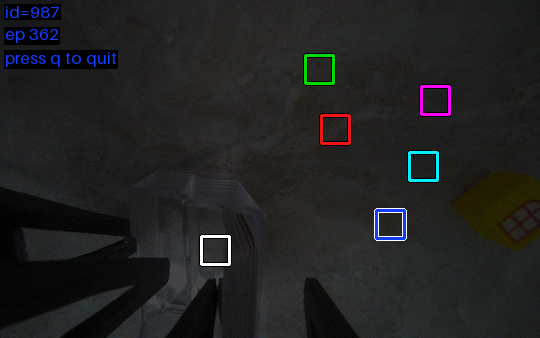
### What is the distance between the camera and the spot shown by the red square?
12.3 centimetres.

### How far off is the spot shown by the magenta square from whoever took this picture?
11.4 centimetres.

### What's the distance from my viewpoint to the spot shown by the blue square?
12.8 centimetres.

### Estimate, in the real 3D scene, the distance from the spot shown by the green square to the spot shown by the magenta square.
7.2 centimetres.

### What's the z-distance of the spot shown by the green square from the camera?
11.8 centimetres.

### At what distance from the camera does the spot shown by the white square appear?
14.4 centimetres.

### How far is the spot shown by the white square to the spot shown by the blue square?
12.5 centimetres.

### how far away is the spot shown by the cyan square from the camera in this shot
12.1 centimetres.

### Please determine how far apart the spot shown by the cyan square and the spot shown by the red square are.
6.0 centimetres.

